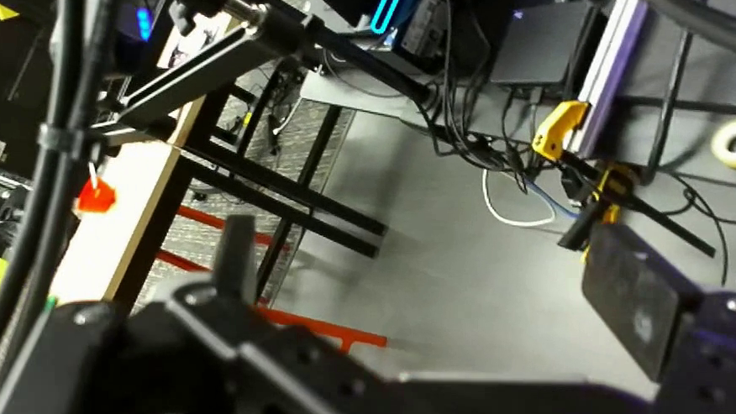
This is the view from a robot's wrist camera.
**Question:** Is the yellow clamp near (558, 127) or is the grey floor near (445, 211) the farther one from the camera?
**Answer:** The grey floor.

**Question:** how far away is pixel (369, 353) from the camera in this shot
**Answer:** 252.3 centimeters.

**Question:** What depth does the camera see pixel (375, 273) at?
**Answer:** 266.9 centimeters.

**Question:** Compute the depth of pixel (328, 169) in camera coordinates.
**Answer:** 325.3 centimeters.

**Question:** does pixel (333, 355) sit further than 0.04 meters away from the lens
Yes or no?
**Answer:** Yes.

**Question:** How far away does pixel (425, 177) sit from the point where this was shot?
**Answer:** 264.9 centimeters.

